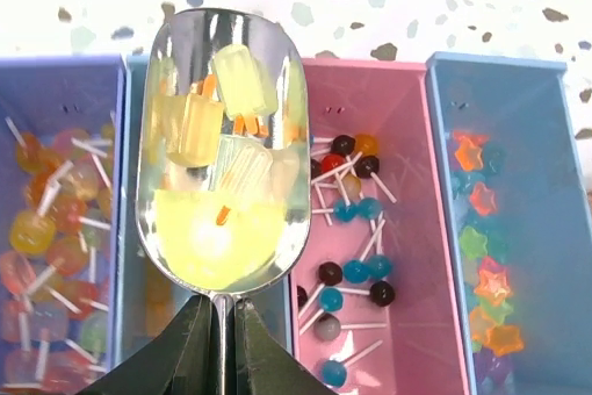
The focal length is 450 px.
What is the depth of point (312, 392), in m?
0.08
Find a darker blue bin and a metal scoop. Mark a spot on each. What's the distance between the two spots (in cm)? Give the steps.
Darker blue bin: at (510, 100), depth ≈ 25.7 cm
Metal scoop: at (223, 169), depth ≈ 14.8 cm
Gap across the image ≈ 16.8 cm
Depth gap = 25.7 − 14.8 = 10.9 cm
Straight-line distance = √(gap across the image² + depth gap²) = √(16.8² + 10.9²) = 20.0 cm
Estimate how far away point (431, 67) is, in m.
0.22
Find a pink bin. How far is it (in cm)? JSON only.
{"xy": [375, 99], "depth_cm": 24.8}
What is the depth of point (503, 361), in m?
0.26
